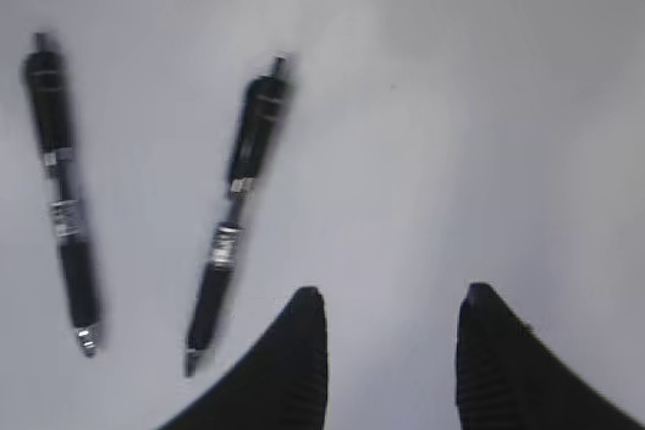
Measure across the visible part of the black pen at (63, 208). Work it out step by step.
Physical size ≈ 14.9 cm
Opposite edges: (38, 33), (84, 355)
Apparent size = √((84 − 38)² + (355 − 33)²) = 325 px
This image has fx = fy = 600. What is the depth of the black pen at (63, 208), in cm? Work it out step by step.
Depth = focal length × physical size / apparent size = 600 × 14.9 / 325 = 27.5 cm
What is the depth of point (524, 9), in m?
0.236
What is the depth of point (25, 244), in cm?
28.8
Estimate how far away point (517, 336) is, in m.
0.095
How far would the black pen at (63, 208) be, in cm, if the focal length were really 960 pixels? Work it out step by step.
Depth = focal length × physical size / apparent size = 960 × 14.9 / 325 = 44.0 cm
